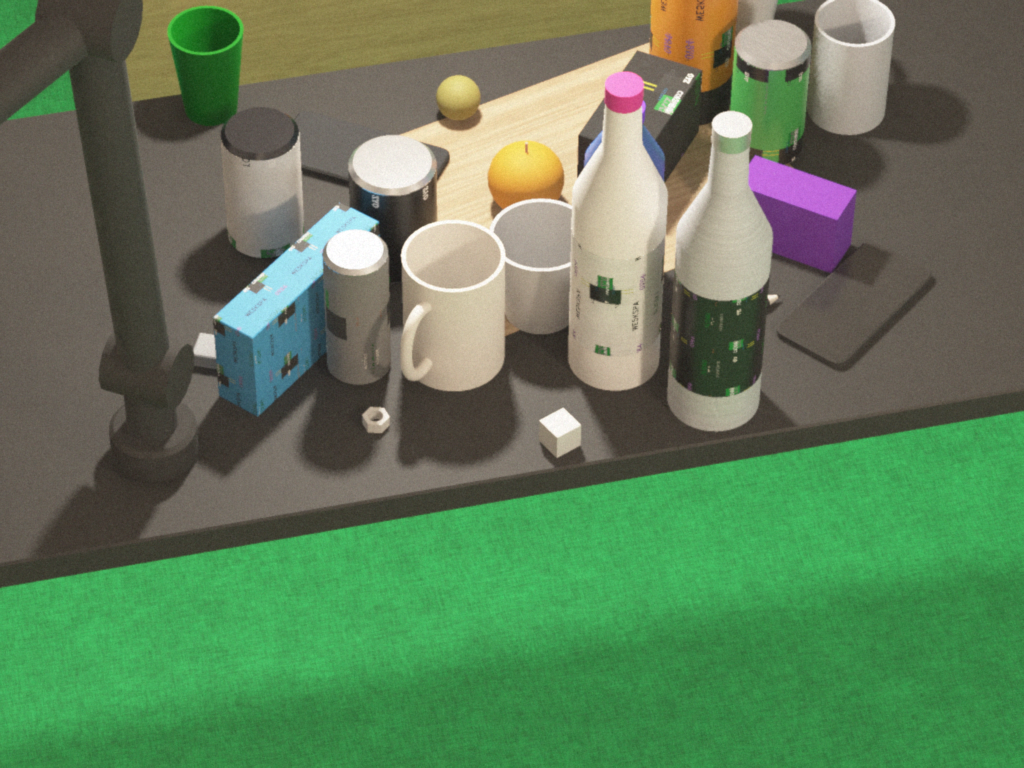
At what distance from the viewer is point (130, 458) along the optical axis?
9.016 ft

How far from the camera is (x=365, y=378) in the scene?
2834 millimetres

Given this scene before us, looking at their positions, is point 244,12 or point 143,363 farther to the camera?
point 244,12

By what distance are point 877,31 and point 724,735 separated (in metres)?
1.005

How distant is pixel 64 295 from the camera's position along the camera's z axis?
9.569 ft

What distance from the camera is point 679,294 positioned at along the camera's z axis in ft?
8.949

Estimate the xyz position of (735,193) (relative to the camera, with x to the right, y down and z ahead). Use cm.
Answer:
(17.3, -14.7, 265.2)

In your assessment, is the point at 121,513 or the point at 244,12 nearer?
the point at 121,513

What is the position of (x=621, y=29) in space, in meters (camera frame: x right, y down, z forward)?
(0.101, -0.327, 3.165)

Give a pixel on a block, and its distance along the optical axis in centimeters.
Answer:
(559, 432), 277.5 centimeters

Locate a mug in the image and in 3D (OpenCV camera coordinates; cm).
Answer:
[453,306], at (-4.7, -6.2, 276.9)

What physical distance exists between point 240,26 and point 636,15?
1504mm

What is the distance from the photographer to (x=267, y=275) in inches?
110.35

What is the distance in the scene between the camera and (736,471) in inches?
159.16

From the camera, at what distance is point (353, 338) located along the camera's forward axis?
2800 mm

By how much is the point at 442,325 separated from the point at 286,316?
0.416 ft

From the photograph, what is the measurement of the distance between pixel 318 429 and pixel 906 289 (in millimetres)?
518

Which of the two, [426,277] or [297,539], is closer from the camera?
[426,277]

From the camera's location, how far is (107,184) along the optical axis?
2.525 m
